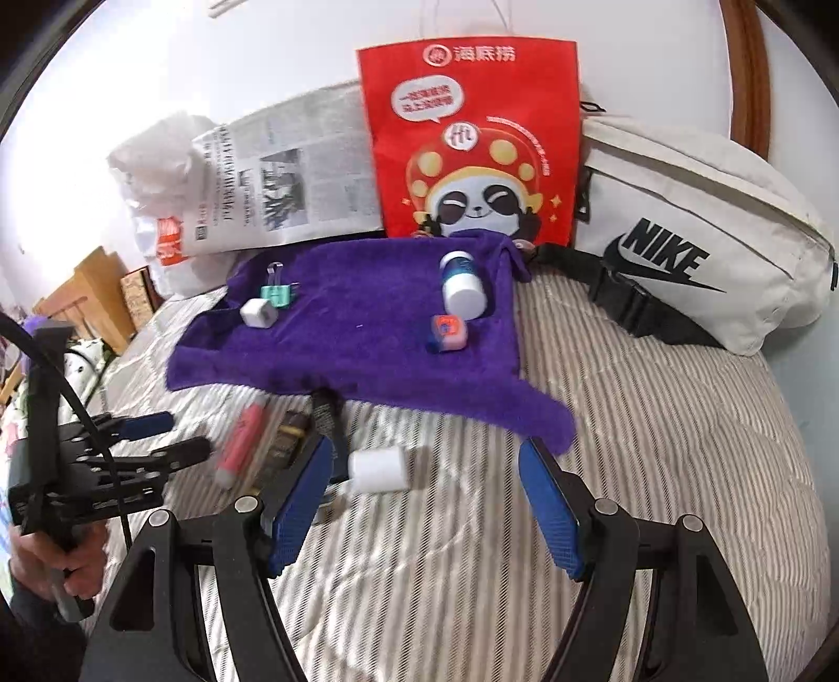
The purple towel at (354, 330) — depth, in metres? Answer in JSON. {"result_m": 0.304}
The bottle at (464, 299) width, in metres? Answer in JSON. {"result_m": 0.035}
In the actual world, the purple towel at (354, 330) is how far from the pink pen at (246, 434), in metres? Answer in JSON. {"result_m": 0.140}
